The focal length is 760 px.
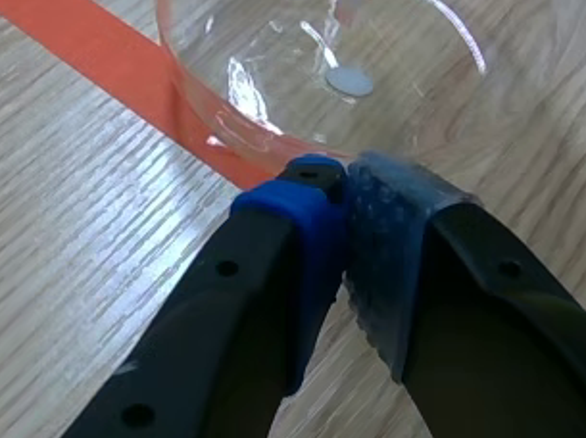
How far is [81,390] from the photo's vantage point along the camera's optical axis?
14.7 centimetres

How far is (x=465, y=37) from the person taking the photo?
0.203 metres

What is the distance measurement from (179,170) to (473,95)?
78 mm

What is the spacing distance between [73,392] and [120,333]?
14 millimetres

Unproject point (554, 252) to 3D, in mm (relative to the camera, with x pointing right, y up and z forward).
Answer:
(59, -7, 172)

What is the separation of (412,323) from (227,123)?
8.8 cm

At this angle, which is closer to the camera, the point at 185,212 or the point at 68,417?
the point at 68,417

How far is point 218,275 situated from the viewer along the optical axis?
0.090 m

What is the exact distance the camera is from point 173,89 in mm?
187

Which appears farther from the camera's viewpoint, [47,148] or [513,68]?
[513,68]

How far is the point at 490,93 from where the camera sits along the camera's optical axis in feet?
0.639

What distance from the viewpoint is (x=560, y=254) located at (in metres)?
0.172

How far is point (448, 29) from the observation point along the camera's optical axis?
204 mm

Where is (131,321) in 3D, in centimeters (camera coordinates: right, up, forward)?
(-3.3, -2.1, 15.5)

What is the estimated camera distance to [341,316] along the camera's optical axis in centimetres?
15.9

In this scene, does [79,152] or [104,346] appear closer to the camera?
[104,346]

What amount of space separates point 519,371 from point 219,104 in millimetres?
117

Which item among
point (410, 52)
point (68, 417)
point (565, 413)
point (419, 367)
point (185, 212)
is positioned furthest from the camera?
point (410, 52)

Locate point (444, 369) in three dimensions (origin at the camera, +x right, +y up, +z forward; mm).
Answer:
(20, -20, 101)

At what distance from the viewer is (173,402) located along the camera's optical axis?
0.070m

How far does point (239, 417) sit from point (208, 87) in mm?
118

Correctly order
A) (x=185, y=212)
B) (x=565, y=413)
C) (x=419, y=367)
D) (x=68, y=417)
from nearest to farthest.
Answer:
1. (x=565, y=413)
2. (x=419, y=367)
3. (x=68, y=417)
4. (x=185, y=212)

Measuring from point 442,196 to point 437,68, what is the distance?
102 millimetres
